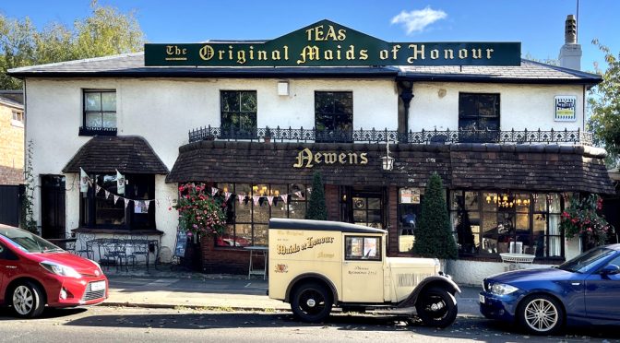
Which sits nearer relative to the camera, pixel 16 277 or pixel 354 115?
pixel 16 277

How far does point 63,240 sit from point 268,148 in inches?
236

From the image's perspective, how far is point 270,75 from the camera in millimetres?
15203

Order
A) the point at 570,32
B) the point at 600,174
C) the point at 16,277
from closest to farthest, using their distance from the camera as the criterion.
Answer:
the point at 16,277, the point at 600,174, the point at 570,32

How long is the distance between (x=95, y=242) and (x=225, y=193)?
3.97m

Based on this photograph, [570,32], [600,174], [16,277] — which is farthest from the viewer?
[570,32]

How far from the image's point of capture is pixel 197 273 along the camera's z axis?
14414 mm

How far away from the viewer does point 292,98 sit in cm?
1550

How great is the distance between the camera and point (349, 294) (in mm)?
9133

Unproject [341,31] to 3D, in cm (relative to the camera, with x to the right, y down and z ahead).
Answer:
(91, -398, 1518)

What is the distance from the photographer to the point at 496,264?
13.8 m

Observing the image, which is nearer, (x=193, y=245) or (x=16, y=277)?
(x=16, y=277)

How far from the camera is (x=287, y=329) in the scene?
863 centimetres

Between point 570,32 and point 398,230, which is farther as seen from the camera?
point 570,32

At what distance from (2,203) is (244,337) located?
40.3 feet

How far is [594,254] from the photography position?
29.8 ft

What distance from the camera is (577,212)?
44.0 feet

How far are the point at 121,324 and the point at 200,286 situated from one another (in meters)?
3.86

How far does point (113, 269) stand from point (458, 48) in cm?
1134

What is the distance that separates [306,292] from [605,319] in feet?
15.7

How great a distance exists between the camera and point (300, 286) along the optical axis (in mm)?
9234

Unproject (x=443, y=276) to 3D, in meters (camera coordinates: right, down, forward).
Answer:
(2.28, 1.79, 9.11)

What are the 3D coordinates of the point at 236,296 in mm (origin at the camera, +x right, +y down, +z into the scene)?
(-1583, 2698, 11500)
